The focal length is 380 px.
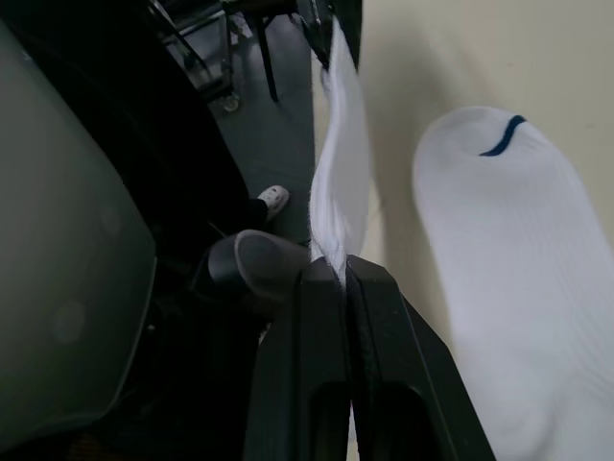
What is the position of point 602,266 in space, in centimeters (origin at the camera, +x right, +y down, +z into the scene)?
(13.1, 1.7, 16.4)

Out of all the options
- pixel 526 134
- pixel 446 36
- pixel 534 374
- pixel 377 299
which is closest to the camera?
pixel 377 299

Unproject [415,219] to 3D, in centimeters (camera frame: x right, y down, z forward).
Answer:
(6.3, -0.5, 21.6)

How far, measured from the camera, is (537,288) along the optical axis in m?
0.170

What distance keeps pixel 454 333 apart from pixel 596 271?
6.7cm

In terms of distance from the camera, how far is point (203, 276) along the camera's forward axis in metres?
0.401

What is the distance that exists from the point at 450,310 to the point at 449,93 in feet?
0.511

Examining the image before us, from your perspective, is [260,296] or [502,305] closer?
[502,305]

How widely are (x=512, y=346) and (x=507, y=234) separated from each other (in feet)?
0.185

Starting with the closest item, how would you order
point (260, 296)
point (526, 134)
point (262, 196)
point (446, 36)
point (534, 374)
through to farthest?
point (534, 374) < point (526, 134) < point (446, 36) < point (260, 296) < point (262, 196)

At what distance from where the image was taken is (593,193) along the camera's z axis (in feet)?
0.600

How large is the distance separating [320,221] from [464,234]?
129 millimetres

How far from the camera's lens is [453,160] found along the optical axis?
0.734 feet

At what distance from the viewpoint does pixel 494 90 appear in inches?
9.50

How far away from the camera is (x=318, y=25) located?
17.2 centimetres

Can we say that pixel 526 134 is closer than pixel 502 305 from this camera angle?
No

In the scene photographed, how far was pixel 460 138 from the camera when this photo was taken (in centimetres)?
23.0

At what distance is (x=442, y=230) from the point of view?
0.672 feet

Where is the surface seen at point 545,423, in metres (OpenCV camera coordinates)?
(0.093, 0.075, 0.144)

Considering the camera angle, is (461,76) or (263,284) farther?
(263,284)

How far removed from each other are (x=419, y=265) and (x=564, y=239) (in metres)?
0.068

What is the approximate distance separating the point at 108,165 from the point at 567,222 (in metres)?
0.248

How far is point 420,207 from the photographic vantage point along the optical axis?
0.717 ft
